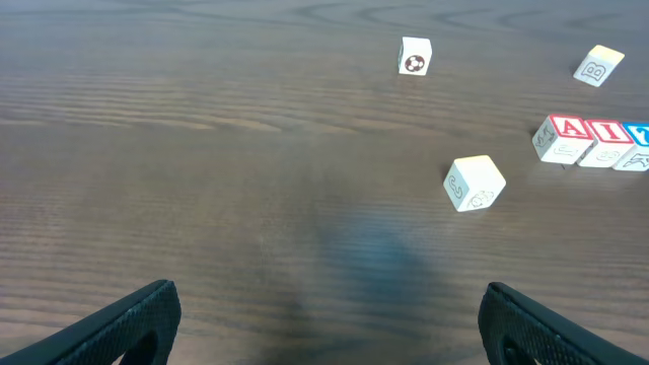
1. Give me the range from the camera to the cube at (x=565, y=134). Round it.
11 in
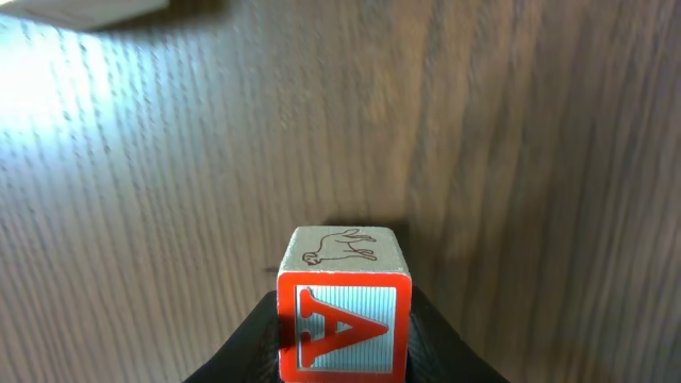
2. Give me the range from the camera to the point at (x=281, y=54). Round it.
4 in
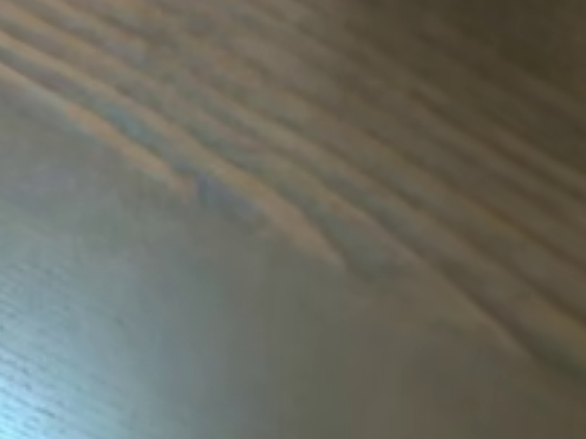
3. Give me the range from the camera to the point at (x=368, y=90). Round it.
13 in
